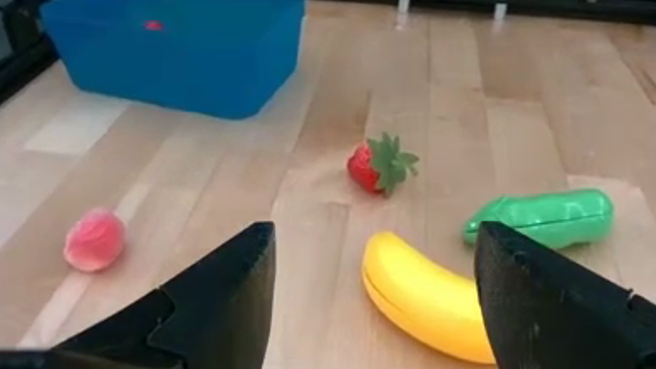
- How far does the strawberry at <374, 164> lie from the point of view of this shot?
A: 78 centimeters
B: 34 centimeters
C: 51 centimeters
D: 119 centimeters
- B
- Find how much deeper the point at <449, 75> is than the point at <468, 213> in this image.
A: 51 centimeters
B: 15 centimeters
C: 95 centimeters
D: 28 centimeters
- B
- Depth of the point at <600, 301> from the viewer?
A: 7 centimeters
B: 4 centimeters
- A
